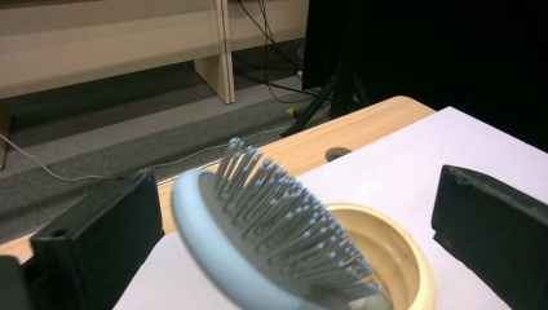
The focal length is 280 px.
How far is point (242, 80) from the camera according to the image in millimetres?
2010

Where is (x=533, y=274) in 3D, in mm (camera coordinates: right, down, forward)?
(57, 26, 62)

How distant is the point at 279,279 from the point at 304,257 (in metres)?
0.012

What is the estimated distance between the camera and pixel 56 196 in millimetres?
1178

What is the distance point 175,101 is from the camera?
178.1 cm

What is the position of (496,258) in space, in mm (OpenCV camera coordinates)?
(55, 26, 69)

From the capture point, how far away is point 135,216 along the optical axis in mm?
73

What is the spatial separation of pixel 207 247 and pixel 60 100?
2.169m

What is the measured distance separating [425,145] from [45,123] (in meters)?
1.911

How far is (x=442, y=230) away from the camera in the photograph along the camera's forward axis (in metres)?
0.084

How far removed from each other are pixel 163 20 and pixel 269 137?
2.509 ft

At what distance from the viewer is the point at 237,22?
149.4 centimetres

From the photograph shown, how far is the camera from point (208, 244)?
0.272 ft

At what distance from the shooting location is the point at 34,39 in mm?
1097

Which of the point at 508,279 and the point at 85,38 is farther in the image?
the point at 85,38

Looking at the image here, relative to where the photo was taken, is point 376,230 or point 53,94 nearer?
point 376,230

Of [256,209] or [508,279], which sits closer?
[508,279]

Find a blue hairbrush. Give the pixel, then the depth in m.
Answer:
(259, 238), 0.091 m
